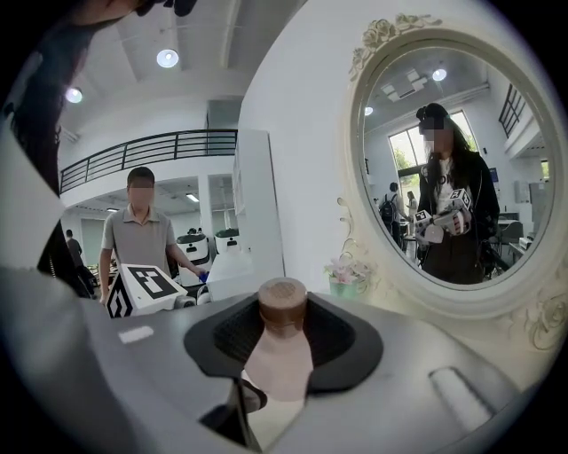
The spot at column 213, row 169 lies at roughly 277.0cm from the camera.
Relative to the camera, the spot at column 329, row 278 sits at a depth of 34.7cm.
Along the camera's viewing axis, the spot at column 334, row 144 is 38.3cm out.
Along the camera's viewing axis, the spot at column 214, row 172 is 277.8cm out.
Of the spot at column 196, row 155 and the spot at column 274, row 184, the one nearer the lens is the spot at column 274, row 184.
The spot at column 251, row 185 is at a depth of 96.4cm.
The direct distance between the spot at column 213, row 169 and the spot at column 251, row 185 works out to 249.4cm.
